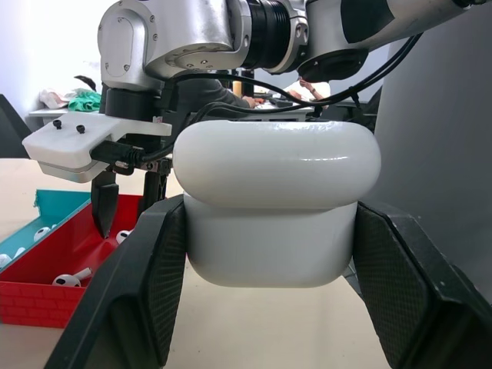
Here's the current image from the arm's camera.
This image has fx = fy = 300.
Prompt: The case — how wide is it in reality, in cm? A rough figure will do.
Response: Somewhere near 5 cm.

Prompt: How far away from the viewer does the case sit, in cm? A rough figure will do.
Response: 8 cm from the camera.

